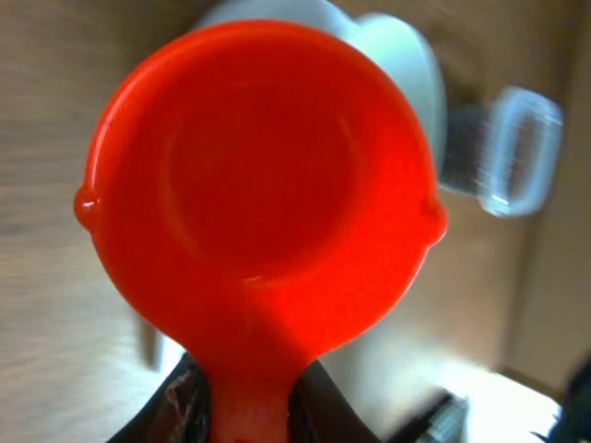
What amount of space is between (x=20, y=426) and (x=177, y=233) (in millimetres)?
167

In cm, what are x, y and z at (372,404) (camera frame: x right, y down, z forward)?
(8.4, 20.3, 45.0)

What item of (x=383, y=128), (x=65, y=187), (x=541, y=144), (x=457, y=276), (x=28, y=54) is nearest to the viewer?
(x=383, y=128)

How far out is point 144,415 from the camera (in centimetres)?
5.9

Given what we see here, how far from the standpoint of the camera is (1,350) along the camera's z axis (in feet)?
0.539

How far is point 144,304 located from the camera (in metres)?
0.079

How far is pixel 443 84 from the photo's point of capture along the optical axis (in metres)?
0.415

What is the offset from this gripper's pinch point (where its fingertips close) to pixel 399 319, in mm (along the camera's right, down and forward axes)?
(124, 75, 361)

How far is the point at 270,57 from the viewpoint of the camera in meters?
0.079

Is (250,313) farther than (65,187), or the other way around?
(65,187)

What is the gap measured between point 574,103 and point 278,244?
876mm

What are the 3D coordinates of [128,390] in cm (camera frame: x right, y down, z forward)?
(-9.4, 9.6, 21.7)

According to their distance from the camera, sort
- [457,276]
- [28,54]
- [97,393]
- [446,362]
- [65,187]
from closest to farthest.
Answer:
[28,54], [65,187], [97,393], [457,276], [446,362]

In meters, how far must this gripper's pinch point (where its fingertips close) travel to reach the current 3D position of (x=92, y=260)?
0.129

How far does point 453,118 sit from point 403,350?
0.864ft

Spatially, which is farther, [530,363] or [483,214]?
[530,363]

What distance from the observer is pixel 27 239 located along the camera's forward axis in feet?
0.536

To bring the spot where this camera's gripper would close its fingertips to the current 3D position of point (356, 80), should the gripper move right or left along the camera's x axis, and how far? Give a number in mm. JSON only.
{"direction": "right", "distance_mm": 22}

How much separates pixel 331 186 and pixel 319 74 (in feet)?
0.078

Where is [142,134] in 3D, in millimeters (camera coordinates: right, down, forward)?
(-31, -18, 79)

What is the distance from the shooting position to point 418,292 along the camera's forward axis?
1.564 feet

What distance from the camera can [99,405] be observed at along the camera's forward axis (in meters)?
0.205

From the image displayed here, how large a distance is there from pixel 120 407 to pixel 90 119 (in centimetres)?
15.7

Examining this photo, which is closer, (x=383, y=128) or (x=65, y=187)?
(x=383, y=128)

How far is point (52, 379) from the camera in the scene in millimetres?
183

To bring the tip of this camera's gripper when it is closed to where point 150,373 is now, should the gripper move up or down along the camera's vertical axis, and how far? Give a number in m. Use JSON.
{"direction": "down", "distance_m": 0.055}

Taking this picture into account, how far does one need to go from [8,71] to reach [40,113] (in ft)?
0.061
